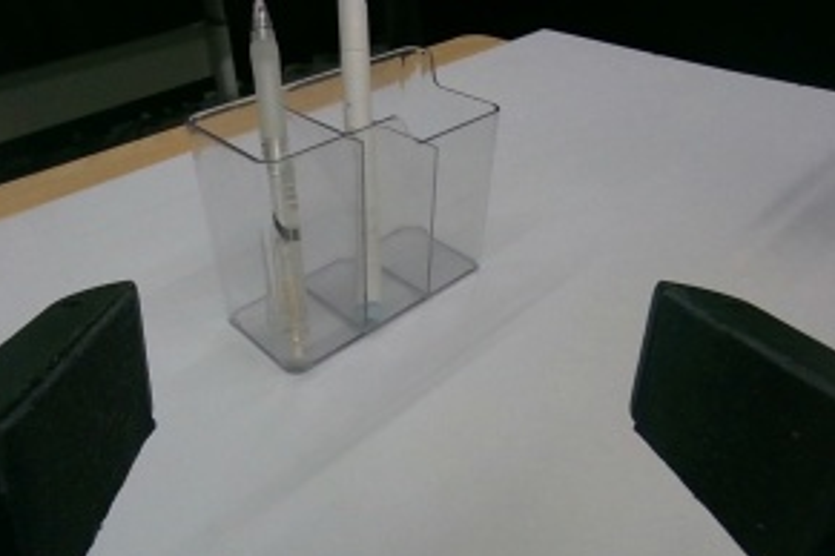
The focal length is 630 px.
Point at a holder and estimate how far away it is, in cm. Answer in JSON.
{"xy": [319, 285], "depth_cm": 25.9}
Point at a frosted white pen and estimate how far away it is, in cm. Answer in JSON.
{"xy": [282, 245], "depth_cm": 23.8}
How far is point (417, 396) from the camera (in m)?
0.268
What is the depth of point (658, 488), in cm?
22.6
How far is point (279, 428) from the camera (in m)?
0.257
